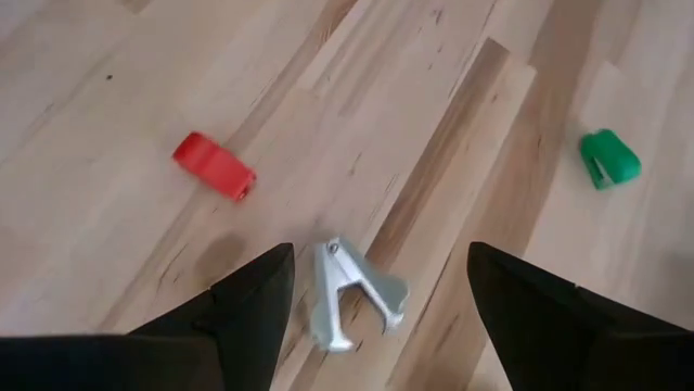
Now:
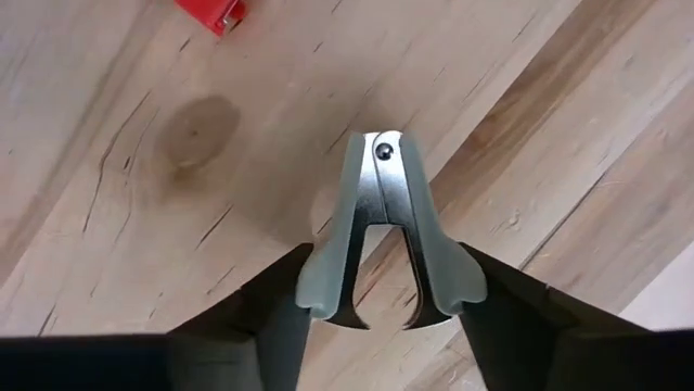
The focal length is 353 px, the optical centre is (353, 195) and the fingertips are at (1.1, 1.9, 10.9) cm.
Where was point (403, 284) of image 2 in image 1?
[367, 322]
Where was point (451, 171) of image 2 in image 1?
[375, 249]
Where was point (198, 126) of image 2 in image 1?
[220, 253]
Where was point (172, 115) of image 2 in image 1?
[206, 249]
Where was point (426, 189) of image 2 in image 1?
[364, 260]
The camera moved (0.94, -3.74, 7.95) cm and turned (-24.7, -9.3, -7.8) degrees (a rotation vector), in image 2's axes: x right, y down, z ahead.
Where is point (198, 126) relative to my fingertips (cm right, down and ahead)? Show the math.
Same point in image 1: (220, 253)
Lens distortion: small
With the camera's turn undone = (220, 253) rotated by (24.7, 9.3, 7.8) degrees = (284, 84)
Shift in x = 284 - 198 = 86 px
Pixels from centre = 284 - 353 = -69 px
Depth = (focal length * move right - pixels from centre * move ahead) / shift = (353 * 0.94 - (-69) * 7.95) / 86 = (331.82 - (-548.55)) / 86 = 880.37 / 86 = 10.2 cm
Right of the camera = (x - centre x) * depth / focal length = (198 - 353) * 10.2 / 353 = -4.5 cm
Down from the camera = (y - centre y) * depth / focal length = (126 - 195) * 10.2 / 353 = -2.0 cm
From the fingertips = (right, down, depth) - fingertips = (-4.5, -2.0, 10.2) - (1.1, 1.9, 10.9) = (-5.6, -3.9, -0.7) cm
Between the fingers? no
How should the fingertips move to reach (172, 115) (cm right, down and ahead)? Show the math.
Same point in image 1: (206, 249)
Lens distortion: small
With the camera's turn undone = (206, 249) rotated by (24.7, 9.3, 7.8) degrees = (270, 78)
Shift in x = 270 - 172 = 98 px
Pixels from centre = 270 - 353 = -83 px
Depth = (focal length * move right - pixels from centre * move ahead) / shift = (353 * 0.94 - (-83) * 7.95) / 98 = (331.82 - (-659.85)) / 98 = 991.67 / 98 = 10.1 cm
Right of the camera = (x - centre x) * depth / focal length = (172 - 353) * 10.1 / 353 = -5.2 cm
Down from the camera = (y - centre y) * depth / focal length = (115 - 195) * 10.1 / 353 = -2.3 cm
From the fingertips = (right, down, depth) - fingertips = (-5.2, -2.3, 10.1) - (1.1, 1.9, 10.9) = (-6.3, -4.2, -0.8) cm
Between the fingers? no
